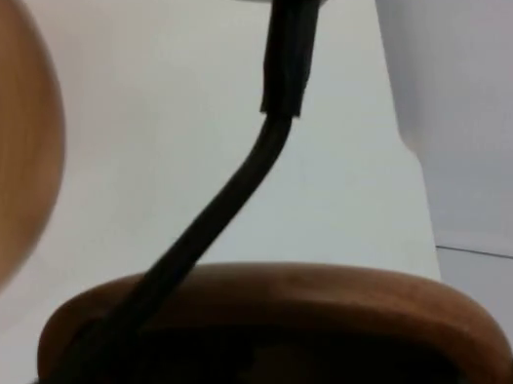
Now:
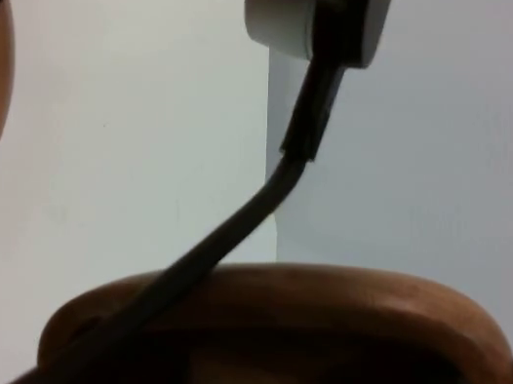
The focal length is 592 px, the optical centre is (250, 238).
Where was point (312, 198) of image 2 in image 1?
[452, 123]
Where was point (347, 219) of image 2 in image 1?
[498, 137]
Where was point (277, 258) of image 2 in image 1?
[428, 196]
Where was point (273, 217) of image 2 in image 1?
[414, 153]
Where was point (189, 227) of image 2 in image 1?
[317, 185]
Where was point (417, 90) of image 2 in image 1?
out of view
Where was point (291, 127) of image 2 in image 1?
[266, 83]
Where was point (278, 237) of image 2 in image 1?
[424, 174]
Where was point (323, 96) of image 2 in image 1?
[291, 38]
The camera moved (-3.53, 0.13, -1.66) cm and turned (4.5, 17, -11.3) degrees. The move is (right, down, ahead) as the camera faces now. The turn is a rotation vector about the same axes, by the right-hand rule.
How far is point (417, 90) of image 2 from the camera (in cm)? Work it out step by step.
Match in image 1: out of view, so can't triangulate
Depth ≈ 52.5 cm
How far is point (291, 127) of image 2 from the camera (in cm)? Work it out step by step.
Match in image 1: (266, 83)
Lens distortion: small
With the camera's turn undone = (266, 83) rotated by (-4.5, -17, 11.3) degrees = (115, 117)
Disparity in x = 115 − 291 = -176 px
Pixels from centre = 115 − 250 = -135 px
Depth = (focal length × move right − pixels from centre × move ahead) / disparity = (592 × (-3.53) − (-135) × (-1.66)) / (-176) = (-2089.76 − 224.1) / (-176) = -2313.86 / (-176) = 13.1 cm
